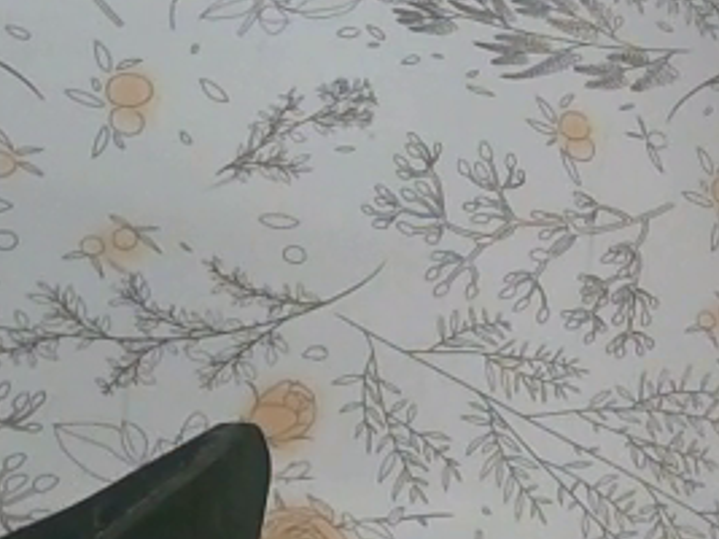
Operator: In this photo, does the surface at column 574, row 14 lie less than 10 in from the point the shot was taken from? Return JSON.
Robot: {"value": false}
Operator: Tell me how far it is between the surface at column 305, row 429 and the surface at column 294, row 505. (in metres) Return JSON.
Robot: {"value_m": 0.022}
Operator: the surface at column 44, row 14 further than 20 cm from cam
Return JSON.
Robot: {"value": true}
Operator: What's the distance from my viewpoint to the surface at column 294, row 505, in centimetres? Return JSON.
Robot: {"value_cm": 30.1}
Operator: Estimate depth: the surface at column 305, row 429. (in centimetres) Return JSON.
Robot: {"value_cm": 30.8}
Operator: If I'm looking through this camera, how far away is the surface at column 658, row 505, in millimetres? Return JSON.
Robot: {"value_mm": 312}
